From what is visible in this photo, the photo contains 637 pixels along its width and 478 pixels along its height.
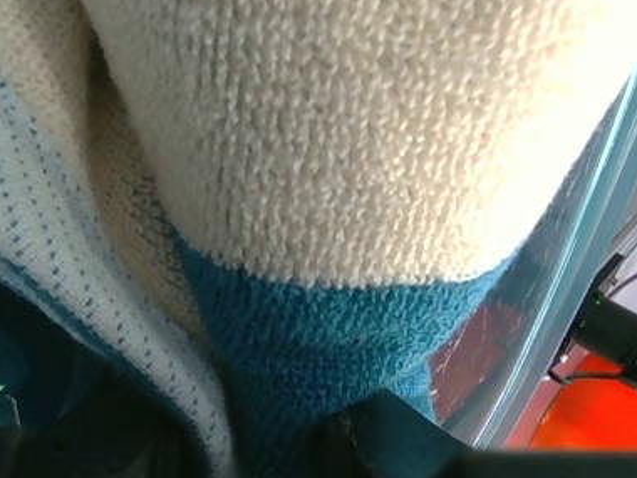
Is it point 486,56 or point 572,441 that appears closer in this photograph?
point 486,56

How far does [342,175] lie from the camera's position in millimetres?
71

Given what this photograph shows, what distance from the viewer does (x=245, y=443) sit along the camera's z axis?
0.308ft

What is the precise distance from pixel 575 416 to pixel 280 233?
1027 mm

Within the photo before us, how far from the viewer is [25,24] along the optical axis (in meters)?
0.069

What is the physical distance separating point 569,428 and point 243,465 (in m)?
1.005

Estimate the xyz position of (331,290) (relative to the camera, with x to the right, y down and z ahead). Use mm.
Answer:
(1, 6, 80)

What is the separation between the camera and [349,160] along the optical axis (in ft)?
0.230

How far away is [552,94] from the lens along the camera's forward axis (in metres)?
0.071

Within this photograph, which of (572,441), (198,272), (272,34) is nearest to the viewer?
(272,34)

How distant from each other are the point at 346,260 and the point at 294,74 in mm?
24

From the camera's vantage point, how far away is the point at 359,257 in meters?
0.078

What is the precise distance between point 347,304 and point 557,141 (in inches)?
1.21

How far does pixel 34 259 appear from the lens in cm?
7.0

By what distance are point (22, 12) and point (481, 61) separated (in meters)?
0.049

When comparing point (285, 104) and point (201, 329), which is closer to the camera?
point (285, 104)

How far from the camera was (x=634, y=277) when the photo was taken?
3.298ft

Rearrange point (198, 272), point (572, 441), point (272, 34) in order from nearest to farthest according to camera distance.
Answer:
point (272, 34)
point (198, 272)
point (572, 441)

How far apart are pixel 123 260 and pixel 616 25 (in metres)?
0.063

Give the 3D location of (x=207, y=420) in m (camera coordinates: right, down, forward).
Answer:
(-0.015, 0.024, 0.086)

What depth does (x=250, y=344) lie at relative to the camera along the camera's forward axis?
8.5cm

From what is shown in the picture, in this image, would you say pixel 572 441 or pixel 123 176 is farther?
pixel 572 441

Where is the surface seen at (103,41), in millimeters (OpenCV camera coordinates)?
(-23, -21, 69)
